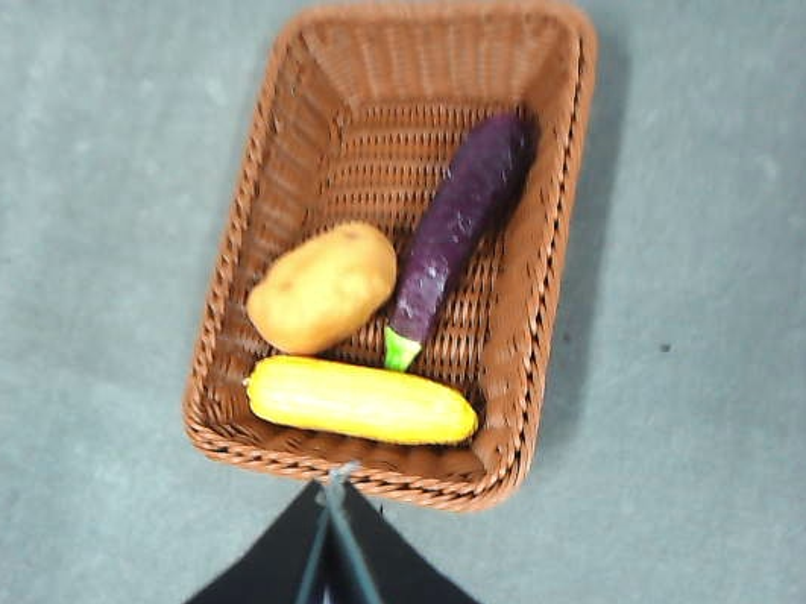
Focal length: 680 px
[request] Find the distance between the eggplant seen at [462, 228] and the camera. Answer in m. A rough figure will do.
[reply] About 0.40 metres.
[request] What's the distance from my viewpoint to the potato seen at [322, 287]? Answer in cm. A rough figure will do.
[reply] Roughly 38 centimetres from the viewpoint.
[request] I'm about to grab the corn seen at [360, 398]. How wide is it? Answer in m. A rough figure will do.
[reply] Just about 0.04 metres.
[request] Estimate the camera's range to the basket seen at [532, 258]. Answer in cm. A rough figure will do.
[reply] Its depth is about 37 centimetres.
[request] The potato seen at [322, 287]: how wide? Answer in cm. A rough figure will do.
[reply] I'd estimate 6 centimetres.
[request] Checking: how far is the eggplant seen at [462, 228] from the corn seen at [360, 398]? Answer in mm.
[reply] I'd say 116 millimetres.
